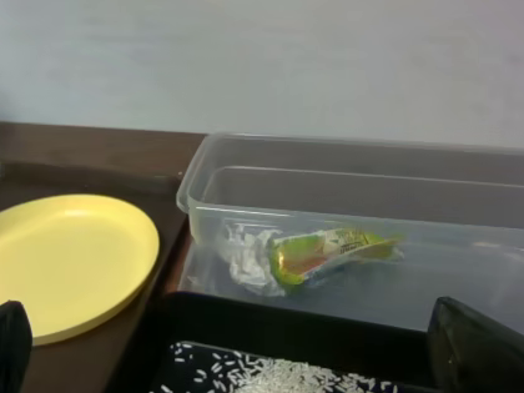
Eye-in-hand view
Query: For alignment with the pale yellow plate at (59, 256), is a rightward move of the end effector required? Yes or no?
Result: No.
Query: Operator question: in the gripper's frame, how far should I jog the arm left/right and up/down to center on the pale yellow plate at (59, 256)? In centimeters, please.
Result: Left 14.8 cm, down 13.8 cm.
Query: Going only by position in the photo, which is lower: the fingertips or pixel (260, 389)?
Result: Pixel (260, 389).
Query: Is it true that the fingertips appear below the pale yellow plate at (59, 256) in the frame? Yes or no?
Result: Yes.
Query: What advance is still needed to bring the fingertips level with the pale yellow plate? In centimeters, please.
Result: About 23.5 cm.
